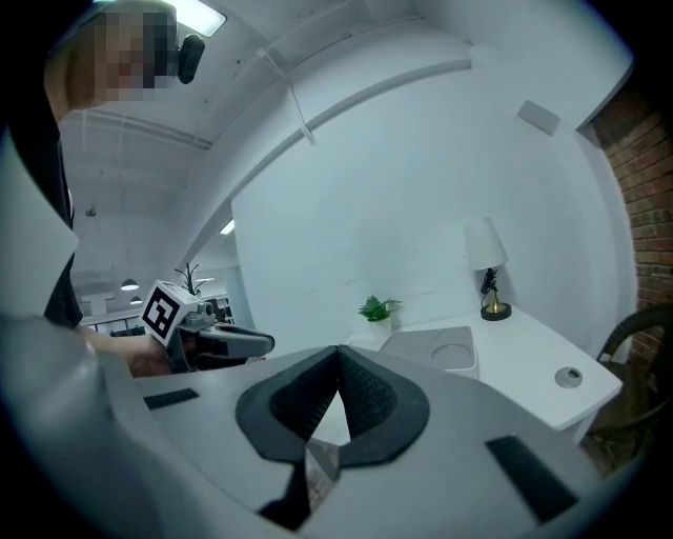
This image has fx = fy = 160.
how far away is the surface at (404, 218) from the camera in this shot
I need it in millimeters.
707 millimeters
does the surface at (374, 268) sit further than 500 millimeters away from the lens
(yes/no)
Yes
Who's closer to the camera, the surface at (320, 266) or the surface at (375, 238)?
The surface at (375, 238)
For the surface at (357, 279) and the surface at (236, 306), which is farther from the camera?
The surface at (236, 306)
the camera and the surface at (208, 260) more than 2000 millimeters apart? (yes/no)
Yes
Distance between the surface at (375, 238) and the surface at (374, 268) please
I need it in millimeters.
153 millimeters
